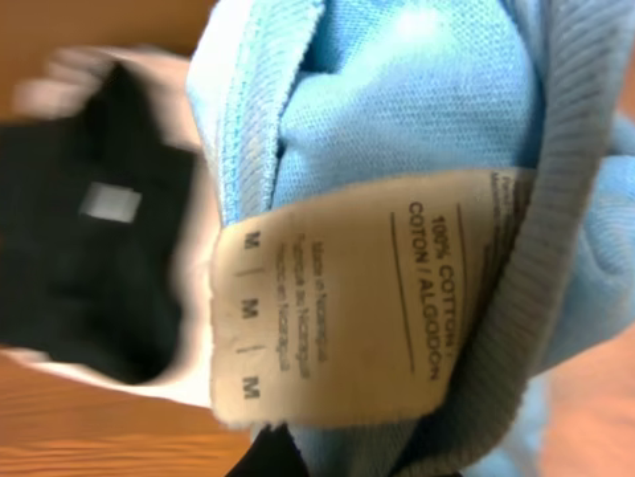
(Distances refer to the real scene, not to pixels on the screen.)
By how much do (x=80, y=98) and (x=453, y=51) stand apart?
1.118 ft

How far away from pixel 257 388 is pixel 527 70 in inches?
3.49

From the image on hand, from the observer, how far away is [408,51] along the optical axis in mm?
97

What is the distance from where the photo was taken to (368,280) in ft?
0.262

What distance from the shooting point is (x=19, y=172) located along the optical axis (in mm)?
375

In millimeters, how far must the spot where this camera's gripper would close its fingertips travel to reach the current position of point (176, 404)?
398

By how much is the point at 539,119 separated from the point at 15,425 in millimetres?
632

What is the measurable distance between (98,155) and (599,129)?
356 millimetres

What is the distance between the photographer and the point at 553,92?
8.8 centimetres

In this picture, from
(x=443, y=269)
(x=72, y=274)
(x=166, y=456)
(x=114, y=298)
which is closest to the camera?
(x=443, y=269)

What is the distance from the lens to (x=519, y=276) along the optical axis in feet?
0.257

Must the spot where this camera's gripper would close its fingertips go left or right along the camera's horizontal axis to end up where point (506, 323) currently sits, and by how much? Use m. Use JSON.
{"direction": "right", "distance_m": 0.030}

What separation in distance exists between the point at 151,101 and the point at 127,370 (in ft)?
0.673

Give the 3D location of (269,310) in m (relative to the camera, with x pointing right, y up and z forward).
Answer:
(-0.009, -0.014, 0.083)

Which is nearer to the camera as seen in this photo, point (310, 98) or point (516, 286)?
point (516, 286)

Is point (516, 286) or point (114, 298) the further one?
point (114, 298)

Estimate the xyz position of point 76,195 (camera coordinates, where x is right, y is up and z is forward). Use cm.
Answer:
(-19.2, 3.4, 35.6)

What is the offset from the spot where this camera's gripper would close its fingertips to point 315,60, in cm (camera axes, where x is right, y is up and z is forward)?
(-0.6, 7.6, 0.8)

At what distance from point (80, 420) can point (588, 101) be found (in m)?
0.558

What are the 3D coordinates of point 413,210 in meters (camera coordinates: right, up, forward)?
(0.018, 0.005, 0.080)

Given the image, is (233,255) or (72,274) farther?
(72,274)

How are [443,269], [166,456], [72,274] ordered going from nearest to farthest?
[443,269]
[72,274]
[166,456]

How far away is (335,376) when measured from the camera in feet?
0.258

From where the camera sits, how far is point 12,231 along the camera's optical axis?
1.260 feet

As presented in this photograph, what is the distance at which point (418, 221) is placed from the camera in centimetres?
8.0

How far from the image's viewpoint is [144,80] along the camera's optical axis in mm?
350

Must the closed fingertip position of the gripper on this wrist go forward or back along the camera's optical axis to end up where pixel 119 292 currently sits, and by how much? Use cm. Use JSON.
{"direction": "forward", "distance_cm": 23.5}
